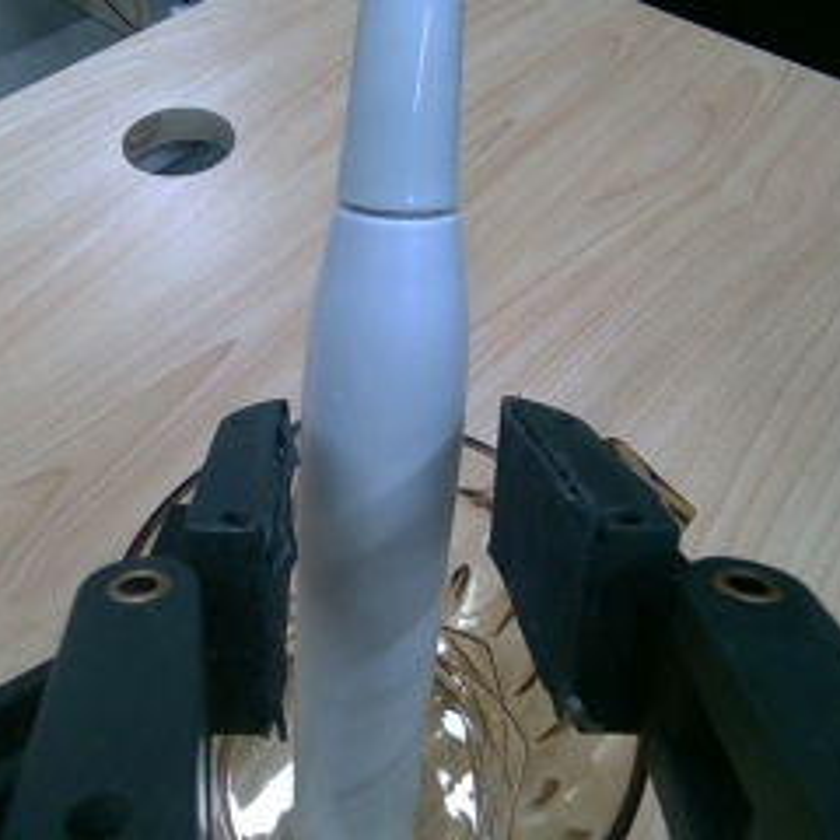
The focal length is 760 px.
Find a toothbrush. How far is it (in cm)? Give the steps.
Location: (390, 323)
Opposite edges: (301, 413), (461, 426)
Span in pixels = sqrt((461 - 301)^2 + (426 - 413)^2) = 161 px
Actual span ≈ 2.0 cm
Depth = focal length * actual span / span in pixels = 760 * 2.0 / 161 = 9.4 cm
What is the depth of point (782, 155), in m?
0.326
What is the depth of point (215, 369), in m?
0.260
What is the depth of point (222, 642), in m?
0.076
